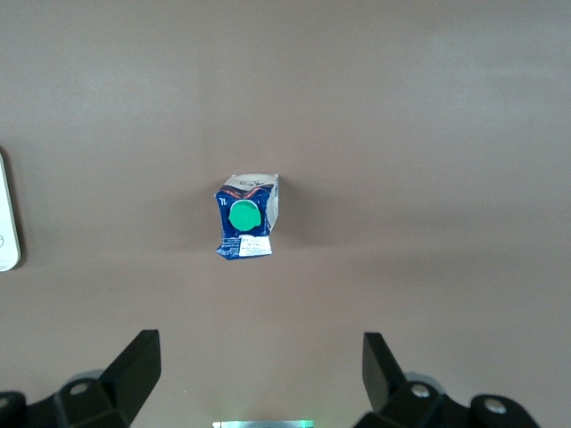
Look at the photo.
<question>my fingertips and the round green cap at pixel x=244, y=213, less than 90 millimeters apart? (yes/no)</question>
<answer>No</answer>
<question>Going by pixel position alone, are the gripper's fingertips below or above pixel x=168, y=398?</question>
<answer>Above</answer>
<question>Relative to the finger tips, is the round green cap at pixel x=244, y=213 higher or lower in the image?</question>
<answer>Higher</answer>
